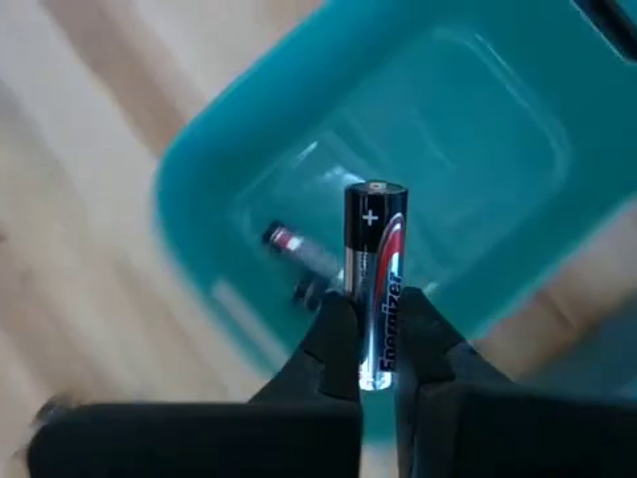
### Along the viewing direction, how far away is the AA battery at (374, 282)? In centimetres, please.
The AA battery at (374, 282) sits about 9.6cm away.

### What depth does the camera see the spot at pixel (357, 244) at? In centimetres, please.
Roughly 9.6cm.

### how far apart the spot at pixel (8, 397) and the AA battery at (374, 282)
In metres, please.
approx 0.242m

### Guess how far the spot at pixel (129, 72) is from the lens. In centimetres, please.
The spot at pixel (129, 72) sits about 23.7cm away.

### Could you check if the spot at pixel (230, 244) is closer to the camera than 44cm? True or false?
true

